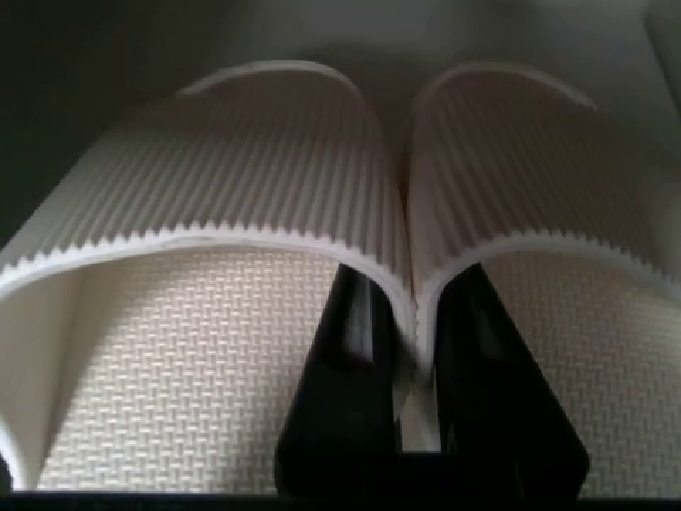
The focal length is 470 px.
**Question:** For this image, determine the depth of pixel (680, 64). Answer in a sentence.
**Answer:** It's roughly 8.7 inches from the lens.

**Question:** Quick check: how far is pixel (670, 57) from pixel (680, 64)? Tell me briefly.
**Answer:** About 0.5 inches, straight-line.

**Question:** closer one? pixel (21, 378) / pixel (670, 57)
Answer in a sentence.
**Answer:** It looks like pixel (21, 378) is nearer.

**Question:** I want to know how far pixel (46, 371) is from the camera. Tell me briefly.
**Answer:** Depth: 5.2 inches.

